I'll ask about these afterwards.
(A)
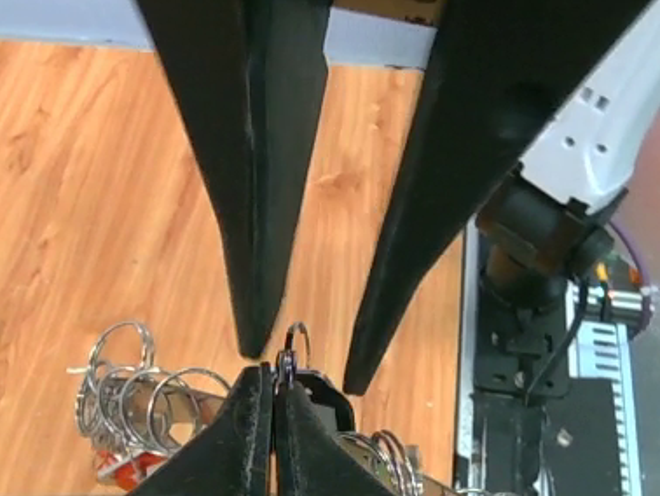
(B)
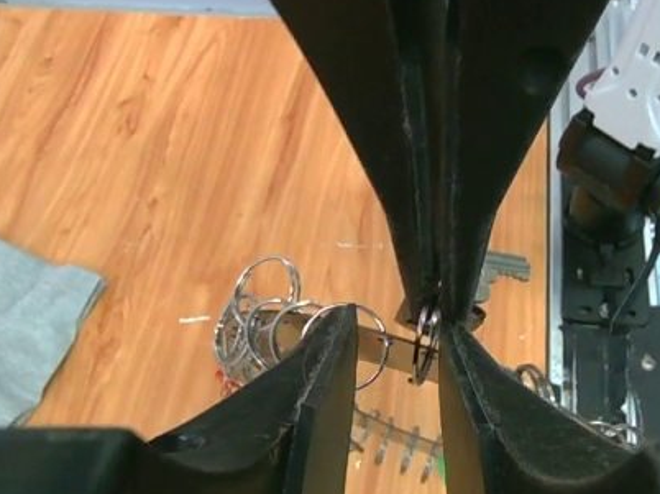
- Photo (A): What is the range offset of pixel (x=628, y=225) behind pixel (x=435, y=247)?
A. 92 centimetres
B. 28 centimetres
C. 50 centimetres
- C. 50 centimetres
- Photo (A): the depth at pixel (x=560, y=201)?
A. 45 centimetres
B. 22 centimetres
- A. 45 centimetres
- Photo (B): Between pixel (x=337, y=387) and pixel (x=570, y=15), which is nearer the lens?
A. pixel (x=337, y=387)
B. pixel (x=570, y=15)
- B. pixel (x=570, y=15)
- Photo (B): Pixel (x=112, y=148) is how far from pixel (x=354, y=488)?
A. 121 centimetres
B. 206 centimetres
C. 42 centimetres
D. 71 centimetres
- C. 42 centimetres
